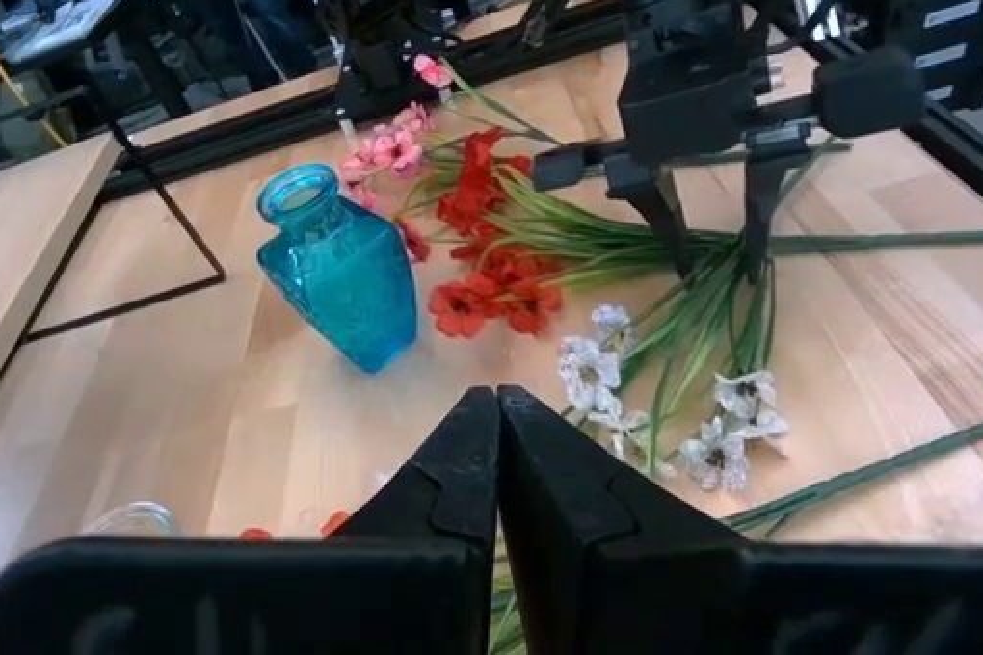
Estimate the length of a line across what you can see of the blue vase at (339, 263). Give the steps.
True span: about 7.2 cm
Edge pixels: (295, 308), (383, 220)
Span in pixels = sqrt((383 - 295)^2 + (308 - 220)^2) = 124 px
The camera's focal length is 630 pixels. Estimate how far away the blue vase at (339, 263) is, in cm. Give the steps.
Distance from the camera = focal length * true span / span in pixels = 630 * 7.2 / 124 = 36.6 cm
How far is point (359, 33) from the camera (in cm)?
60.4
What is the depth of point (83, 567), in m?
0.035
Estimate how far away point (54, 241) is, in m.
0.351
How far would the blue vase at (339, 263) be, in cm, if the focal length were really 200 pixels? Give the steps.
Distance from the camera = focal length * true span / span in pixels = 200 * 7.2 / 124 = 11.6 cm
